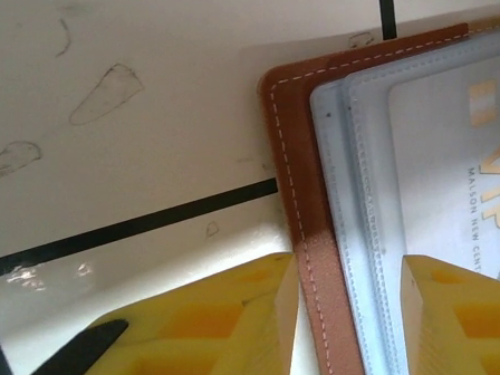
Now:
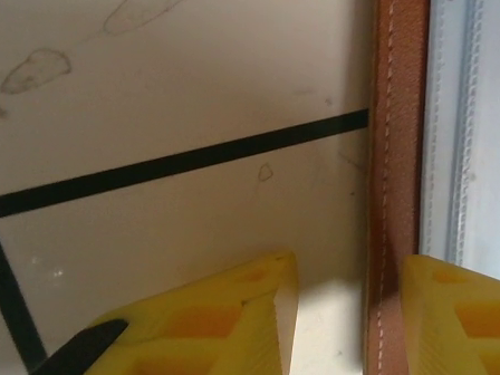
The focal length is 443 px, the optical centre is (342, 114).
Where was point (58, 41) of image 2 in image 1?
[31, 134]
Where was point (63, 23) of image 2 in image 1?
[34, 120]
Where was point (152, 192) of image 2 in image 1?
[114, 251]
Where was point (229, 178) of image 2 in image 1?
[181, 234]
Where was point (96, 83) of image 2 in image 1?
[64, 165]
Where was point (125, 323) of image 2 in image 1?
on the gripper
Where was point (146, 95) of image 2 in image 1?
[107, 172]
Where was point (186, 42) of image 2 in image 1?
[141, 127]
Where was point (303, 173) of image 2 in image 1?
[245, 226]
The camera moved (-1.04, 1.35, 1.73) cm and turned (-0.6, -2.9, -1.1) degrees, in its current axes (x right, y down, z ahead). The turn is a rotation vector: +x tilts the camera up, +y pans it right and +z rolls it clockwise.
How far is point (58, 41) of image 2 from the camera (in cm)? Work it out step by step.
Match in image 1: (31, 134)
Lens distortion: small
Without the rotation = (31, 134) rotated by (0.6, 2.9, 1.1) degrees = (63, 123)
Parallax in y = 123 - 41 = 82 px
Pixels from centre = 123 - 114 = 9 px
Depth = (focal length * move down - pixels from centre * move ahead) / parallax = (443 * 1.35 - 9 * 1.73) / 82 = (598.05 - 15.57) / 82 = 582.48 / 82 = 7.1 cm
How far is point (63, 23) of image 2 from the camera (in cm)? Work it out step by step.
Match in image 1: (34, 120)
Lens distortion: small
Without the rotation = (34, 120) rotated by (0.6, 2.9, 1.1) degrees = (66, 110)
Parallax in y = 110 - 23 = 87 px
Pixels from centre = 110 - 114 = -4 px
Depth = (focal length * move down - pixels from centre * move ahead) / parallax = (443 * 1.35 - (-4) * 1.73) / 87 = (598.05 - (-6.92)) / 87 = 604.97 / 87 = 7.0 cm
